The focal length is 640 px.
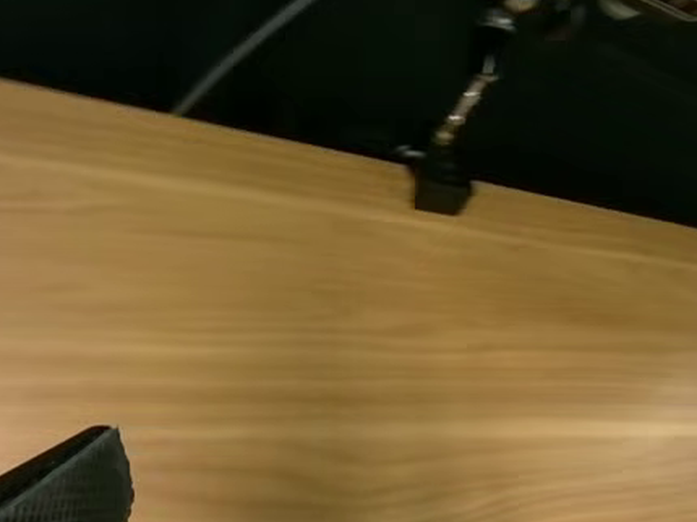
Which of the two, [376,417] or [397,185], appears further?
[397,185]

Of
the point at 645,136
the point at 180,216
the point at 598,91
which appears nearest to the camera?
the point at 180,216

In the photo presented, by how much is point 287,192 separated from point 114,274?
0.470ft

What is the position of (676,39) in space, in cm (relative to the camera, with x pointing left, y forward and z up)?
(-32.8, 59.6, 22.2)

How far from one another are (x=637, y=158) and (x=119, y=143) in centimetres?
57.5

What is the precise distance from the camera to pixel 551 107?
662 millimetres

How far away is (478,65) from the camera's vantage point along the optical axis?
0.479m

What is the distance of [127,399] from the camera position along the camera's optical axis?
0.368m

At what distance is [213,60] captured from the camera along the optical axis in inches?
23.35

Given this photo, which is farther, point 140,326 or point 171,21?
point 171,21

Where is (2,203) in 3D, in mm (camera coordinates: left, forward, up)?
(208, 406, 35)

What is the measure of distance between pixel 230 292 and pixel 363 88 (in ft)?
0.901

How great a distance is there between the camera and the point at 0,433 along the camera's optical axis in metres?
0.337

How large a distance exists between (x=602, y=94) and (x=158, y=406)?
0.536m

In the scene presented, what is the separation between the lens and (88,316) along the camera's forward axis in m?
0.386

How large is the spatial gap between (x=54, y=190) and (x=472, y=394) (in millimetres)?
310

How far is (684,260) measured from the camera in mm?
639

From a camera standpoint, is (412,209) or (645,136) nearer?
(412,209)

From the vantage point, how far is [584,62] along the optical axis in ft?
2.022

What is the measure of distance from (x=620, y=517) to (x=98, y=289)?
0.381 meters

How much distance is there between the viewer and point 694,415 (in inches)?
20.29

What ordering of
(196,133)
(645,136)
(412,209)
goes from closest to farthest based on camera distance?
(196,133)
(412,209)
(645,136)

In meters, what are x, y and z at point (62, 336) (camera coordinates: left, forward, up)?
(0.159, 0.375, -0.042)
